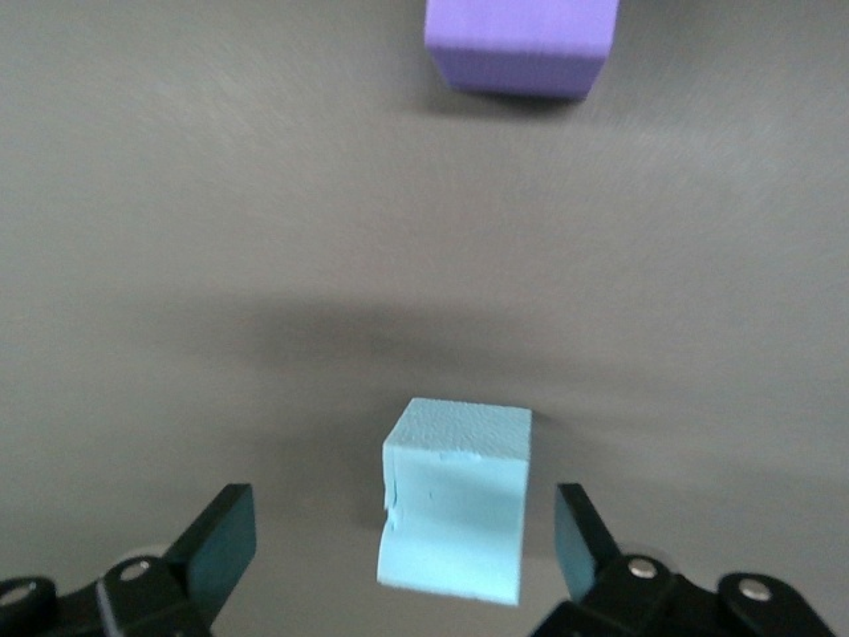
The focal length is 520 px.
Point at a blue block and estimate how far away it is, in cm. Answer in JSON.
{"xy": [458, 511], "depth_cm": 19.5}
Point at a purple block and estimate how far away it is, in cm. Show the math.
Position in the image: (520, 43)
Edges: (429, 50), (609, 50)
Size in the image = 609 - 429 = 180 px
Actual size: about 6.1 cm
Distance = focal length * actual size / size in the image = 520 * 6.1 / 180 = 17.6 cm
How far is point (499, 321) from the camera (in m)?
0.246
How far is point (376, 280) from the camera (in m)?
0.253
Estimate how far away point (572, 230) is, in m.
0.233
